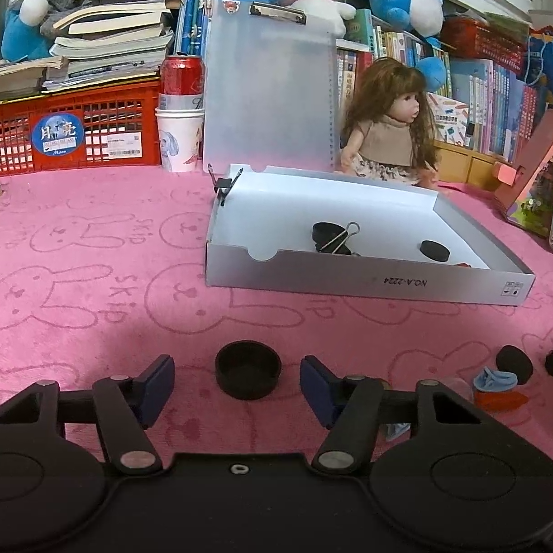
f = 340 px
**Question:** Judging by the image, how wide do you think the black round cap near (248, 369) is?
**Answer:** Around 3.3 cm across.

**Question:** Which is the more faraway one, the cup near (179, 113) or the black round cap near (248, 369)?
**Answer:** the cup

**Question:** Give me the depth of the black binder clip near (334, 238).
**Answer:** It's 29.0 cm away.

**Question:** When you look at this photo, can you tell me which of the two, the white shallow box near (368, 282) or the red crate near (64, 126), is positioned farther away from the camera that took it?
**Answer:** Probably the red crate.

